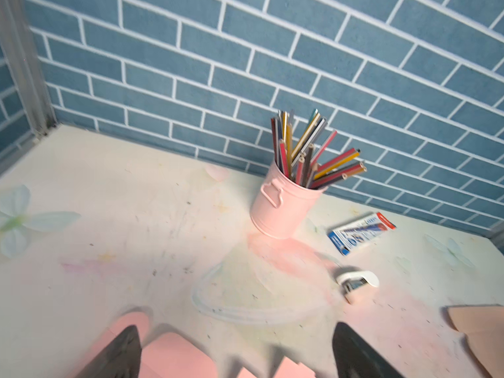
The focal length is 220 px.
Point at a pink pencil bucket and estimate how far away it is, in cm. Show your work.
Position in the image: (283, 202)
Edges: (259, 192), (305, 216)
Apparent size = √((305 - 259)² + (216 - 192)²) = 52 px
True size ≈ 8.6 cm
Distance from the camera = focal length × true size / apparent size = 220 × 8.6 / 52 = 36.4 cm
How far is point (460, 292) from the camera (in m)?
0.454
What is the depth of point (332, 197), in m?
0.545
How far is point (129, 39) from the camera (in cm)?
38.0
